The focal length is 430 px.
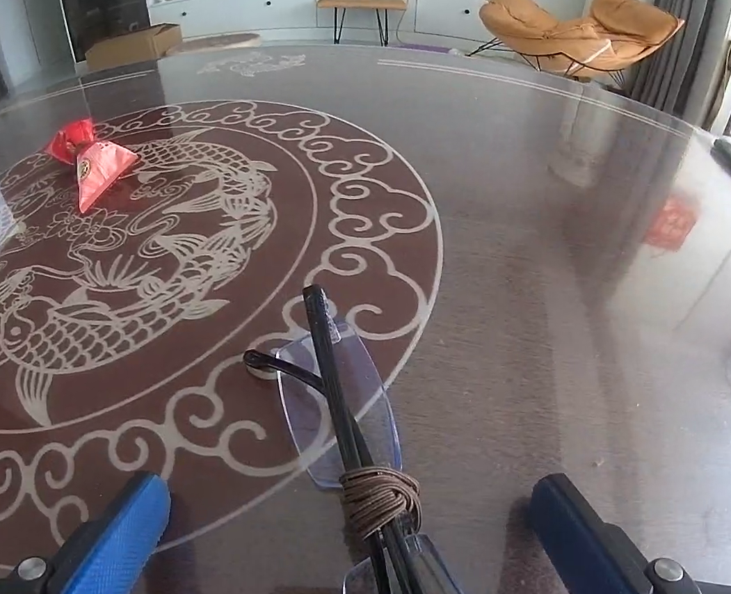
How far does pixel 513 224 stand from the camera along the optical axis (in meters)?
0.19

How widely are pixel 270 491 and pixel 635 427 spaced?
0.400ft

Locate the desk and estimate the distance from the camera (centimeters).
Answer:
[583,292], 16.5 centimeters

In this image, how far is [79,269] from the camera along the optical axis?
0.547 ft

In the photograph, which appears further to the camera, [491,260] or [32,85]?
[32,85]

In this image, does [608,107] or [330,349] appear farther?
[608,107]

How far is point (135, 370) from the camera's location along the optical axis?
0.13 m

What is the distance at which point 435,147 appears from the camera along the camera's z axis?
24.5 centimetres

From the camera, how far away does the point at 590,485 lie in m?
0.11

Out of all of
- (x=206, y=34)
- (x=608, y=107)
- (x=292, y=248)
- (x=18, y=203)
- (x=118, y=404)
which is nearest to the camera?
(x=118, y=404)

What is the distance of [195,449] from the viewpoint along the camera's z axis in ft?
0.37

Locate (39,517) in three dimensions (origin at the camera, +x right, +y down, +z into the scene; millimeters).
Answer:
(-102, 65, 91)

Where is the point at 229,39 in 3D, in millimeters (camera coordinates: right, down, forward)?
(-805, -1621, 2214)

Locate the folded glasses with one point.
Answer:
[384, 512]

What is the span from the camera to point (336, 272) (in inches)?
6.51

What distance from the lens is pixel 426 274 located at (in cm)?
16.7

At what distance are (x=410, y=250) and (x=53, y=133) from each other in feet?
1.16

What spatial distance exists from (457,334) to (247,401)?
0.07 m

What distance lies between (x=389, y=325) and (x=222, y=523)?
0.08m
